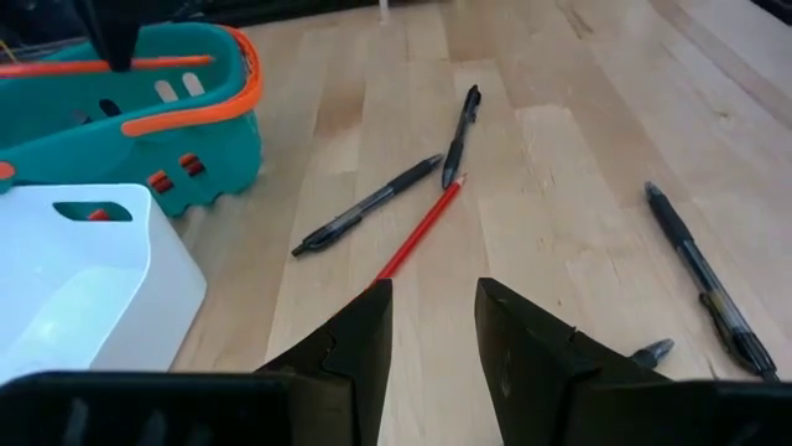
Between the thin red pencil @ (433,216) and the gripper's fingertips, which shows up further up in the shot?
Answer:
The thin red pencil @ (433,216)
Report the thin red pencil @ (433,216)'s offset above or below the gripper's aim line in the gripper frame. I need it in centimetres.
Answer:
Down: 3.7 cm
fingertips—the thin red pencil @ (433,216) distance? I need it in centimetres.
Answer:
Roughly 18.5 cm
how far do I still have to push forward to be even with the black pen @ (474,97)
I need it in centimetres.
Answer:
Roughly 29.8 cm
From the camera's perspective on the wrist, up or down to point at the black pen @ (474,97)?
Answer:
Up
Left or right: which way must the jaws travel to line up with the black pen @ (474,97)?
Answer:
Right
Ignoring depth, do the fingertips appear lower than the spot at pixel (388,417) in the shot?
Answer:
No
